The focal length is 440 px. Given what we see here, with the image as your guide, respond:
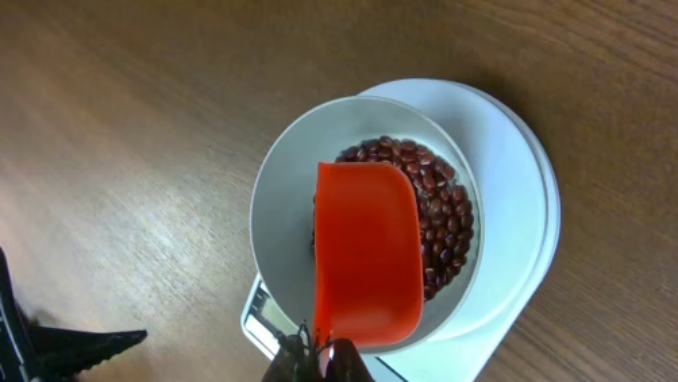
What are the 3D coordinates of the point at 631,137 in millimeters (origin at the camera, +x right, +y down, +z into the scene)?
(148, -27, 226)

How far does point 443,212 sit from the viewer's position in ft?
0.73

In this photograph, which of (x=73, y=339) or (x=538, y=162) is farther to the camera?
(x=73, y=339)

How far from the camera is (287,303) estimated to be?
226 millimetres

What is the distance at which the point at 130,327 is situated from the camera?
41.2 cm

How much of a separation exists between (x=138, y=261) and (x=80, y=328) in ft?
0.41

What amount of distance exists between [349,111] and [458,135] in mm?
58

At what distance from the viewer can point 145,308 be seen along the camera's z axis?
0.40 meters

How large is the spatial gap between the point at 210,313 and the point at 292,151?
19.6 centimetres

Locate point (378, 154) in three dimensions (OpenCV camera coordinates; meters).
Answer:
(0.022, -0.020, 0.241)

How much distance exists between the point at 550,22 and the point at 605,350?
17.8 centimetres

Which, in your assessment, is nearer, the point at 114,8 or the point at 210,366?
the point at 210,366

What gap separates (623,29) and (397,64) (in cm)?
12.3

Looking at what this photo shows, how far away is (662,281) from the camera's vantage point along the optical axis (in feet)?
0.72

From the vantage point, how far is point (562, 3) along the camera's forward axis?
0.24m

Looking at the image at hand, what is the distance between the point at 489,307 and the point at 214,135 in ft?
0.83

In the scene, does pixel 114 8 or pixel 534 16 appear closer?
pixel 534 16

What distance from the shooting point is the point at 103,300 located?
17.01 inches

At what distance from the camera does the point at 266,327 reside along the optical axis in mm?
313

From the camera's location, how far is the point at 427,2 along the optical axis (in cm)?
27.9

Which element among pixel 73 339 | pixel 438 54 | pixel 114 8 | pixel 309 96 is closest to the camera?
pixel 73 339

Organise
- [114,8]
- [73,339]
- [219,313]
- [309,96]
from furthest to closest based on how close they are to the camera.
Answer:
1. [114,8]
2. [219,313]
3. [309,96]
4. [73,339]

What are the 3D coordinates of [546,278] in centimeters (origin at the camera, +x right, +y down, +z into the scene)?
(11.4, 4.8, 24.3)
